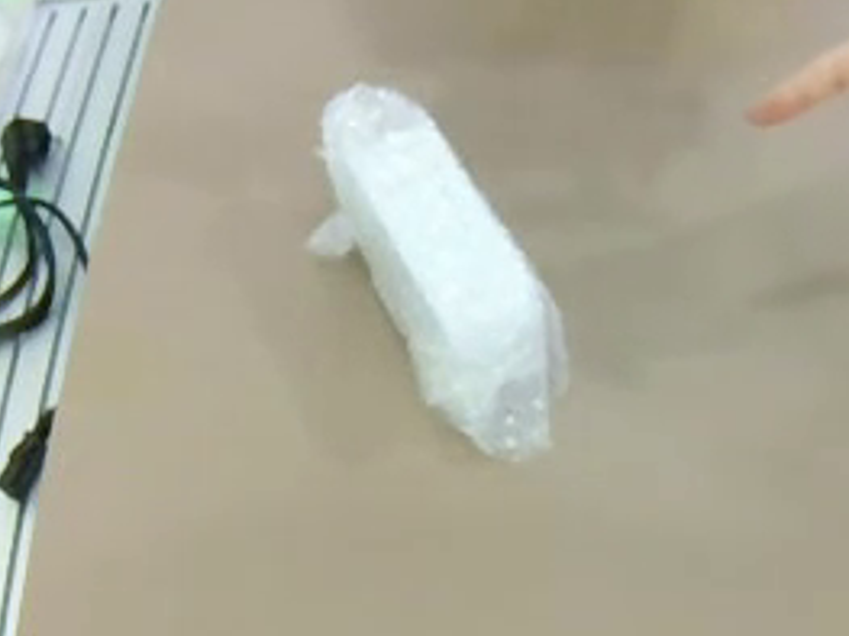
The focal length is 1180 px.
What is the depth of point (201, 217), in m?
0.653
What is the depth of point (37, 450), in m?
0.714
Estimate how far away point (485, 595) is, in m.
0.541
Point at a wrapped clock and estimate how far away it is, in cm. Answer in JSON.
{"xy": [443, 266], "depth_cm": 53.7}
